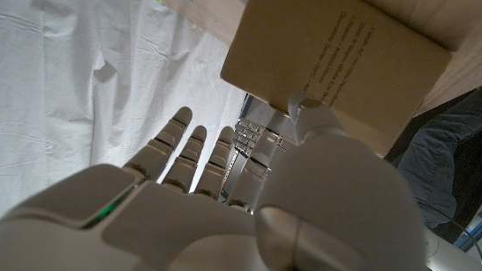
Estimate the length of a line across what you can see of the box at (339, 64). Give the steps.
Real span ≈ 15.0 cm
Edges: (243, 12), (418, 107)
Span in pixels = sqrt((418 - 243)^2 + (107 - 12)^2) = 199 px
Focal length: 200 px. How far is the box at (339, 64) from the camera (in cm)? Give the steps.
Depth = focal length * real span / span in pixels = 200 * 15.0 / 199 = 15.1 cm
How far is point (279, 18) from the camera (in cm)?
14.3
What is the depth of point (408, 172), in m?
1.195
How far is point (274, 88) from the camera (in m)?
0.155
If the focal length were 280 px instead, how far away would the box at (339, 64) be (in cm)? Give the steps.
Depth = focal length * real span / span in pixels = 280 * 15.0 / 199 = 21.1 cm
